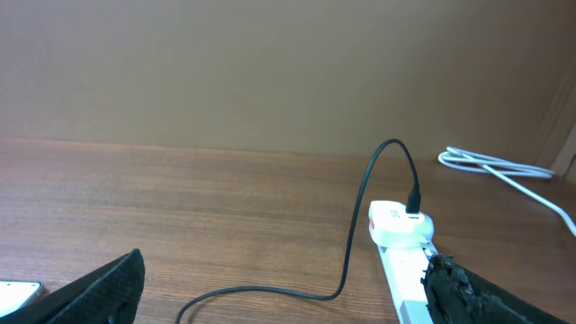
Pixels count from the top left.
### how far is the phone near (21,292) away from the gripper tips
0.339 m

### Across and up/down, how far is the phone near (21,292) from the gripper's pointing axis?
0.262 m left, 0.167 m down

